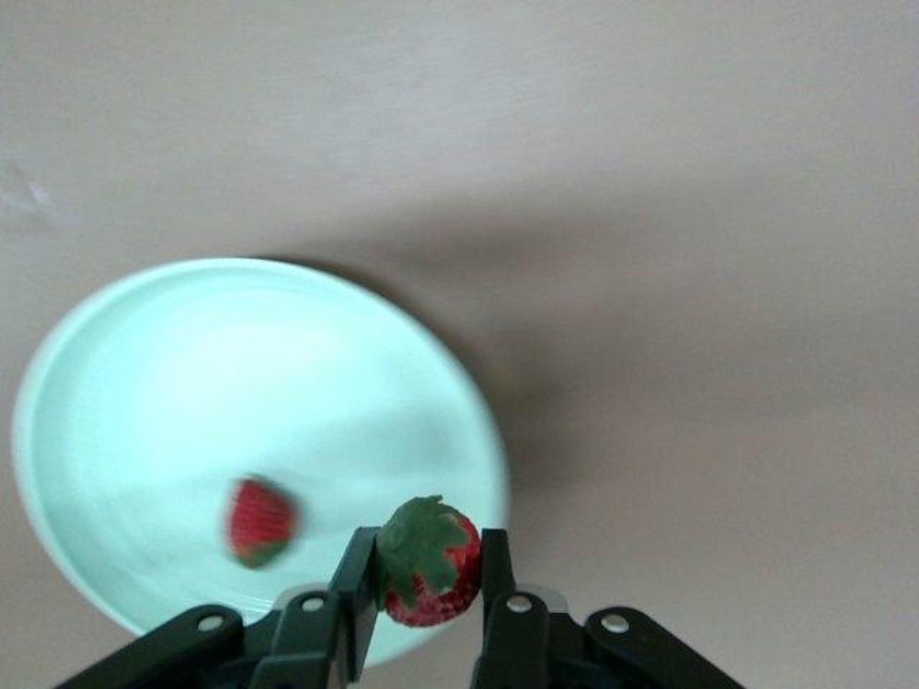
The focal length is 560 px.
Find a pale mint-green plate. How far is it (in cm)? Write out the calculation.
Location: (198, 373)
Edges: (27, 511), (446, 351)
Apparent size = sqrt((446 - 27)**2 + (511 - 351)**2) = 449 px
True size ~ 18.6 cm
Depth = focal length * true size / apparent size = 560 * 18.6 / 449 = 23.2 cm
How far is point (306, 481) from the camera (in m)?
0.252
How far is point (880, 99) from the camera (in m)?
0.207
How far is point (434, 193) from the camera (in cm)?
21.8
